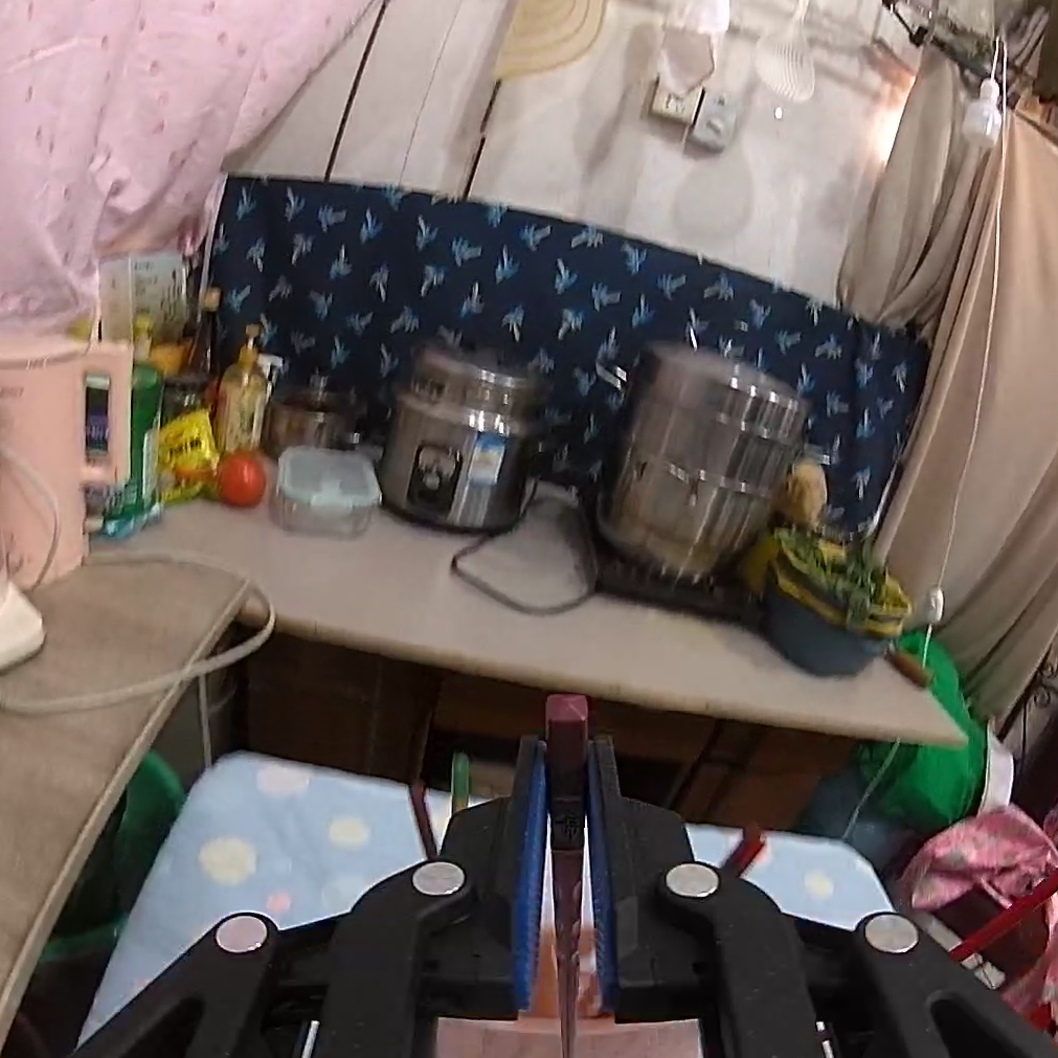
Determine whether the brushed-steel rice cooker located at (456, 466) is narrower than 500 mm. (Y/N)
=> Y
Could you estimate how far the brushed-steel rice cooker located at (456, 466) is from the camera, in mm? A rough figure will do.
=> About 920 mm from the camera.
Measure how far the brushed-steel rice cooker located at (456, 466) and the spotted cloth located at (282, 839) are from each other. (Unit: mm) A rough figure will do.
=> Just about 600 mm.
